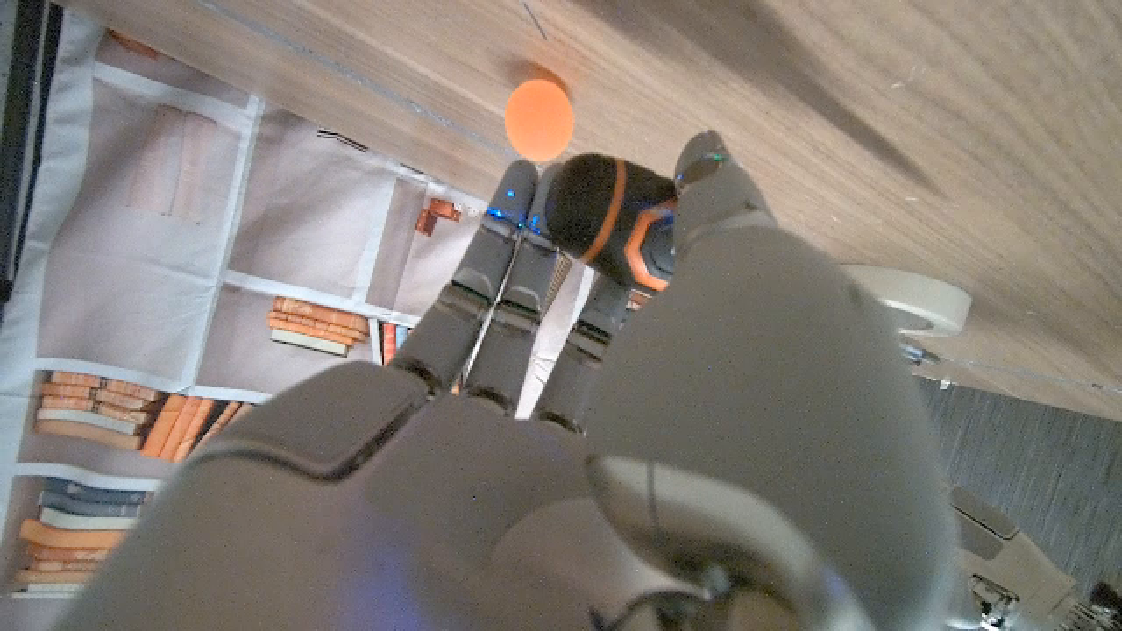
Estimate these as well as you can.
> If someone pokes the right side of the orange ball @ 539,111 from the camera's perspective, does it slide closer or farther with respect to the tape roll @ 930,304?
farther
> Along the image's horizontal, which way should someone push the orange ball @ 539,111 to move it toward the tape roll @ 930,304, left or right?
right
